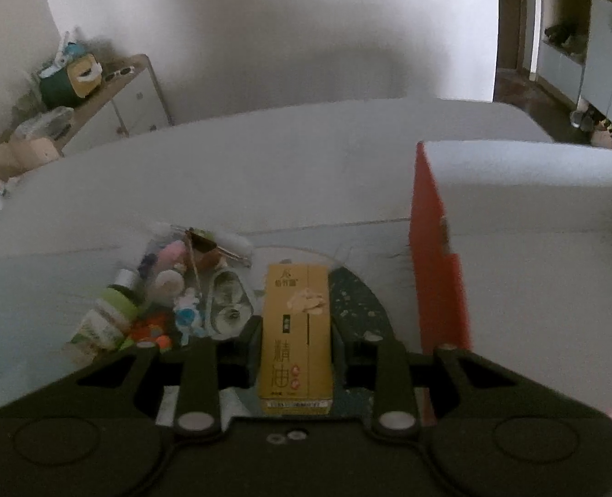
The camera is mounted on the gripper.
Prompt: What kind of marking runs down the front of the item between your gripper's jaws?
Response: Chinese characters

Prompt: So how far away from us is the spot at (375, 259) in this picture, in cm?
Response: roughly 31.1 cm

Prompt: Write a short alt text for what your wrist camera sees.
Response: A robot gripper is positioned around a yellow box on a table, with a pile of small items on the left and an open red and white box on the right.

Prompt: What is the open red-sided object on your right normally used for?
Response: Holding or packing things

Prompt: How far does the camera sit from the yellow carton at (297, 334), in cm?
Response: roughly 12.4 cm

Prompt: Of the spot at (427, 96) and the red box at (438, 279), which lies nearer to the camera?
Response: the red box at (438, 279)

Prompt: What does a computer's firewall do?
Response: Filters network traffic to block unwanted connections

